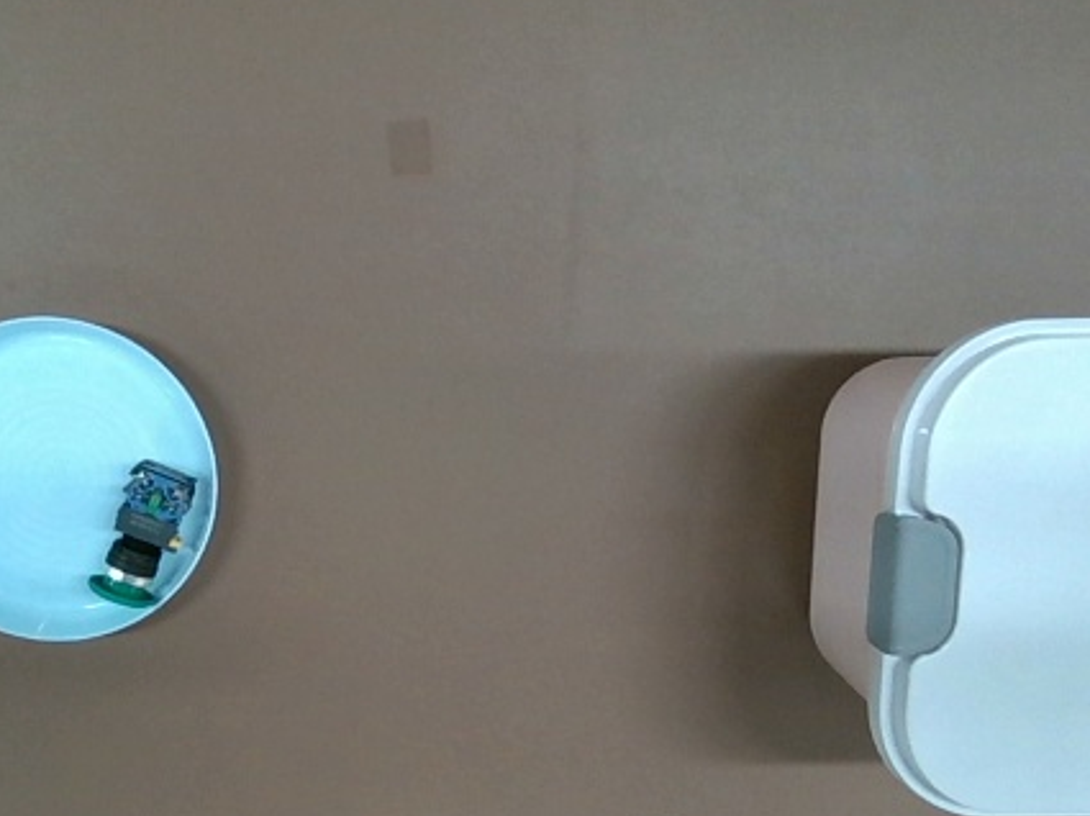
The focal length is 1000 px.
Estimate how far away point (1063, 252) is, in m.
0.575
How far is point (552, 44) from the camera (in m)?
0.546
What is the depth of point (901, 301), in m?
0.577
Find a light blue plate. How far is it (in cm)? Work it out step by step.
Position in the image: (16, 440)
Endpoints: (51, 319), (51, 640)
Apparent size = 640 − 319 = 321 px
Real size ≈ 18.3 cm
Depth = focal length × real size ÷ apparent size = 1000 × 18.3 ÷ 321 = 57.0 cm
